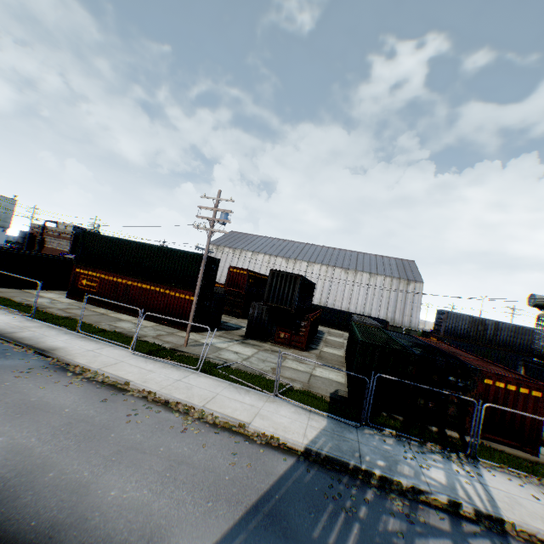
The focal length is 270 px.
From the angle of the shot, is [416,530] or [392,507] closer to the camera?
[416,530]

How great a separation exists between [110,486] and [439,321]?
33.3 metres

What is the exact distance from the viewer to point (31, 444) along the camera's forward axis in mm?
6625

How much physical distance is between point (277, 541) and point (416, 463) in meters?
5.93

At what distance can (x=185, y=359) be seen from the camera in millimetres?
14547

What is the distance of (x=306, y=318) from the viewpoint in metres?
22.2

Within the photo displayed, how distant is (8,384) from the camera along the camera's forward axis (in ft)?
29.3

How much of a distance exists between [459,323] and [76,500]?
112 ft

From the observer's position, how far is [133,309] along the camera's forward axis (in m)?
21.8

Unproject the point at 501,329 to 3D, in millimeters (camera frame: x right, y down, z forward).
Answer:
(23923, 5992, 28406)

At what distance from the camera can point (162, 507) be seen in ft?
18.6

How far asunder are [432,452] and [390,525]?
470 cm

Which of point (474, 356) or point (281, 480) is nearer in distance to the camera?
point (281, 480)

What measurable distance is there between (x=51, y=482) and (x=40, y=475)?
344 mm

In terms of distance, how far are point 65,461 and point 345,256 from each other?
2458 inches

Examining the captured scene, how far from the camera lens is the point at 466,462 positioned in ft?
32.0

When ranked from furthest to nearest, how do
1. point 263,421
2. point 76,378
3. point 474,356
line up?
point 474,356 > point 76,378 > point 263,421

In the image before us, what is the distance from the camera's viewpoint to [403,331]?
2029 inches

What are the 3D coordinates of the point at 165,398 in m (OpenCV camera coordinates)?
(-3.93, 4.66, 10.03)

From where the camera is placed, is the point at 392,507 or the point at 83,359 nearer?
the point at 392,507

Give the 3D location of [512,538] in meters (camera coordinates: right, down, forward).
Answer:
(6.08, 6.73, 6.87)

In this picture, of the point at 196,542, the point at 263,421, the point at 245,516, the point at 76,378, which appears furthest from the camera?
the point at 76,378

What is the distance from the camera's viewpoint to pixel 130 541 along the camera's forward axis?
15.9ft
